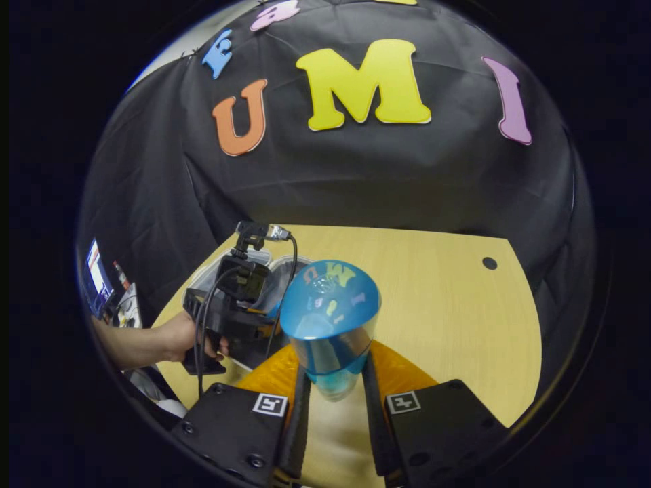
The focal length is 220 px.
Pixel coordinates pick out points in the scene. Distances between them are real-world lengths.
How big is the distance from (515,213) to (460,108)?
1.259ft

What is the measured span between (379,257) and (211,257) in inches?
25.53

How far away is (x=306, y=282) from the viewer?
8.8cm

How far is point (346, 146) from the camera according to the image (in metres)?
0.56

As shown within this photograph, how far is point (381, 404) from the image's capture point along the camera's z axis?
6.4cm

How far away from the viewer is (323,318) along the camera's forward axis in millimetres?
73

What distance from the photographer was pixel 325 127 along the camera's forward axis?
0.55 m

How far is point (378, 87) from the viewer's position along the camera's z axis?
0.41 metres

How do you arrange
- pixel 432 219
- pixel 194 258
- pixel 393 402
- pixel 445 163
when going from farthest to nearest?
pixel 194 258 > pixel 432 219 > pixel 445 163 > pixel 393 402

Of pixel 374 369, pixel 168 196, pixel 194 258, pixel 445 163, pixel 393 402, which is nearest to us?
pixel 393 402

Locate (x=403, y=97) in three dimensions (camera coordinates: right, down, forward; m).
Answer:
(0.195, -0.434, 0.404)

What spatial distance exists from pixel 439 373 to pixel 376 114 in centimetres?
68.2

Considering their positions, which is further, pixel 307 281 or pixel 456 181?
pixel 456 181

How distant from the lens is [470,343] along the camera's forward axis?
11.31 inches

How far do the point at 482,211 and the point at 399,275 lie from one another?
1.140 feet

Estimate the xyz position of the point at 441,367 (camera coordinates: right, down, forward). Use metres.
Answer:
(0.196, 0.240, 0.270)

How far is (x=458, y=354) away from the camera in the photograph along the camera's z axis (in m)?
0.28

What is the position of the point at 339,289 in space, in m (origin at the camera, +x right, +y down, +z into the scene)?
(0.005, 0.020, 0.082)

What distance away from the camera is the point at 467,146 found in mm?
405

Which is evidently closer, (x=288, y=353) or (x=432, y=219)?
(x=288, y=353)

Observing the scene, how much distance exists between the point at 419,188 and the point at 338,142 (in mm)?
280

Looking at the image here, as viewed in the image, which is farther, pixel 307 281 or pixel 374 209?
pixel 374 209

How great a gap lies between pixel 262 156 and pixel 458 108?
66.3 cm
